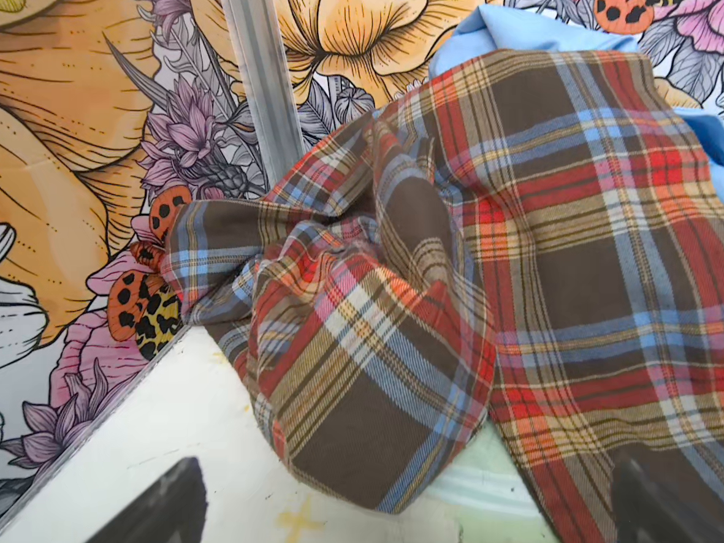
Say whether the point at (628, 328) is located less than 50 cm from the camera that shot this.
Yes.

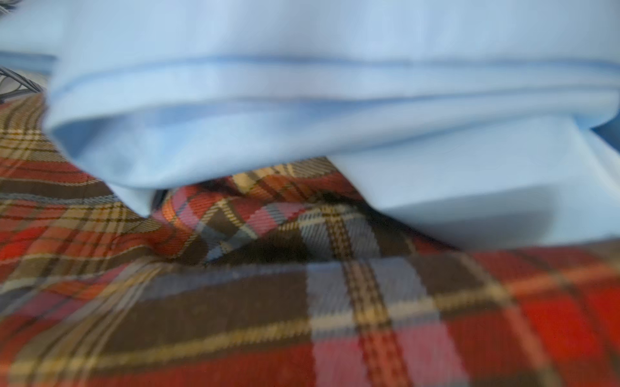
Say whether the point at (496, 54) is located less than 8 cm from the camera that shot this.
Yes.

